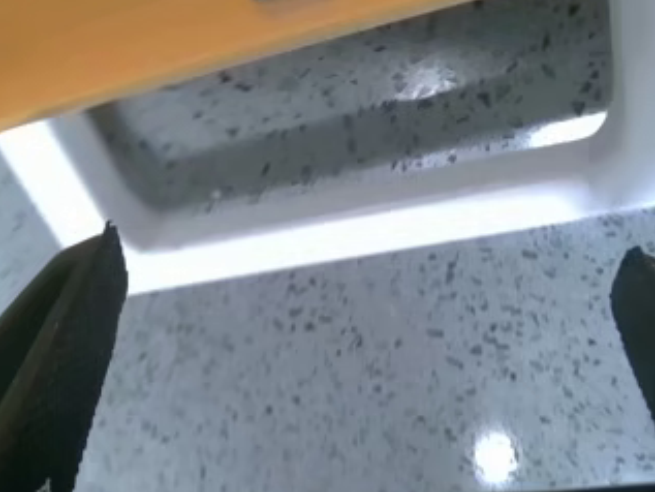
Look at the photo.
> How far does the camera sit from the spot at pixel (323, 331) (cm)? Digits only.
21.1
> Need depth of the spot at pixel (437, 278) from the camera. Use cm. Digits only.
19.4
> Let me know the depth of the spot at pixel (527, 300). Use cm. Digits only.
19.3
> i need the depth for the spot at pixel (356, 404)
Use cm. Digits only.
22.6
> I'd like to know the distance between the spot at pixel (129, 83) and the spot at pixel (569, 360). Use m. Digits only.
0.153
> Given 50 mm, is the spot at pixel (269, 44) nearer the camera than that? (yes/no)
No.
